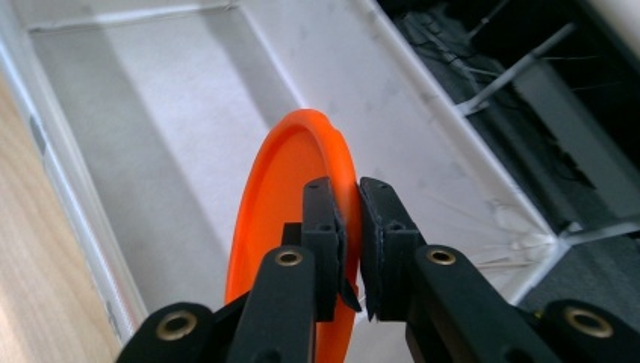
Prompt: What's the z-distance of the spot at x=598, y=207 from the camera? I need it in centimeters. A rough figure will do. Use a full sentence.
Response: The camera is separated from the spot at x=598, y=207 by 171 centimeters.

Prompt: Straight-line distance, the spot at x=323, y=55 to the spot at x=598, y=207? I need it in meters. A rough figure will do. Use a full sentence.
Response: A string stretched from the spot at x=323, y=55 to the spot at x=598, y=207 would measure 1.98 meters.

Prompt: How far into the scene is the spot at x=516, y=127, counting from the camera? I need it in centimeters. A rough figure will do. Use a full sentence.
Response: The spot at x=516, y=127 lies at roughly 175 centimeters from the camera.

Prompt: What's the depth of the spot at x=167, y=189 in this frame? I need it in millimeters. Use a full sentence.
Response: From where the picture was taken, the spot at x=167, y=189 is about 352 millimeters away.

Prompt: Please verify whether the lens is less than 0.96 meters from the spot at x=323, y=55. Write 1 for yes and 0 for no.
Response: 1

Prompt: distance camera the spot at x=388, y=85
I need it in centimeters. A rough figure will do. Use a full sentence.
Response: The estimated depth of the spot at x=388, y=85 from the camera is 33 centimeters.

